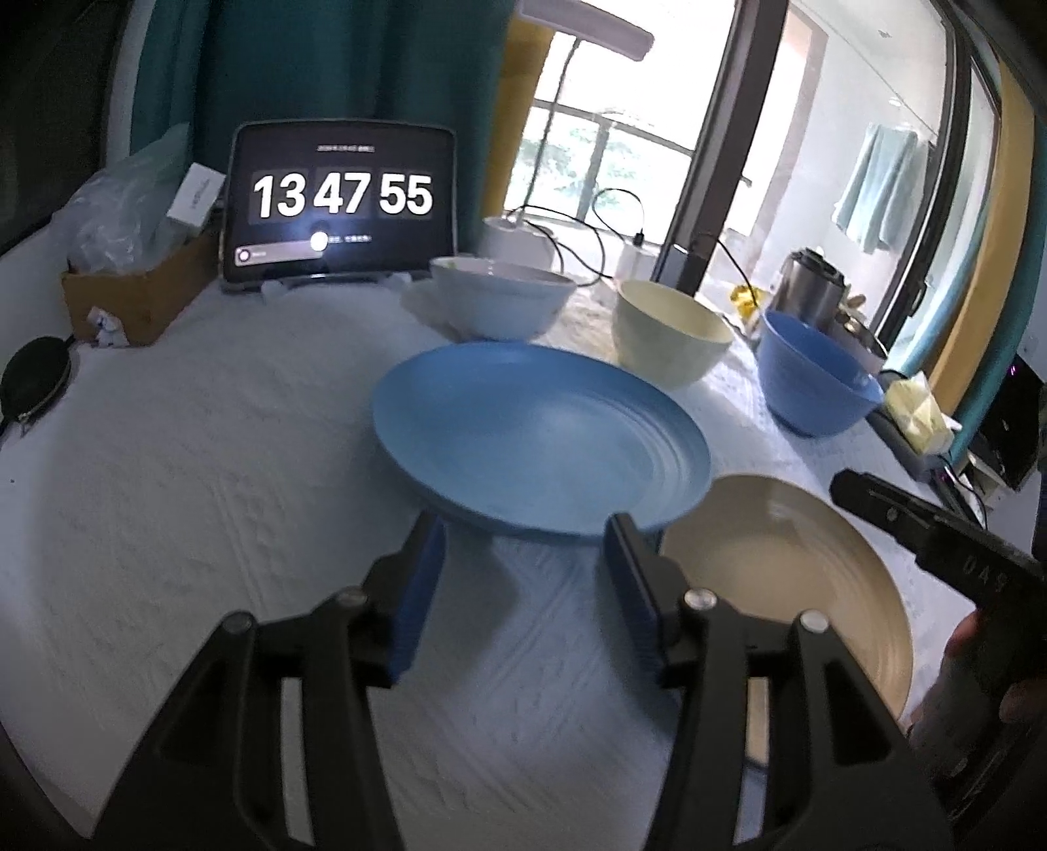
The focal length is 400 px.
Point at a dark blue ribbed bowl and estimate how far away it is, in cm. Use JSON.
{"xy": [819, 391], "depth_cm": 28.8}
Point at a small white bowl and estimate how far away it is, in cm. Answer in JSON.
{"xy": [492, 300], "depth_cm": 27.3}
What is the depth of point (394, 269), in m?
0.373
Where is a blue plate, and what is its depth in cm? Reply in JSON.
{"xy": [532, 441], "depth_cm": 24.2}
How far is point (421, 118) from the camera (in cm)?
34.1
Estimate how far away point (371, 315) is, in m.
0.323
